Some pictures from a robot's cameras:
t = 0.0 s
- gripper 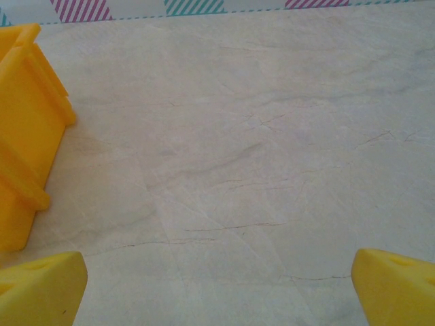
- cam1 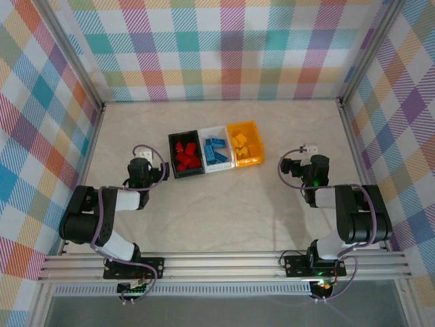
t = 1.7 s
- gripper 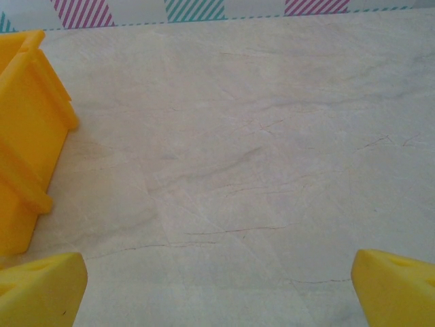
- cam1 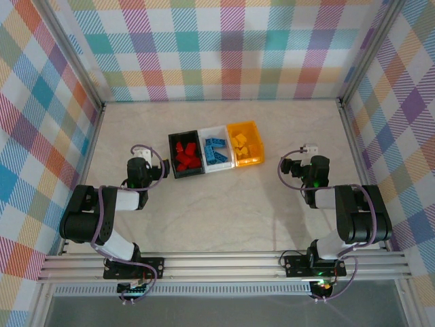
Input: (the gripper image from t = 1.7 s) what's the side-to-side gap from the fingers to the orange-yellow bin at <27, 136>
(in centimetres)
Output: 13.3 cm to the left.
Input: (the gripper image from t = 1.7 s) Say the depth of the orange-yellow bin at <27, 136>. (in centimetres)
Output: Around 18.6 cm.
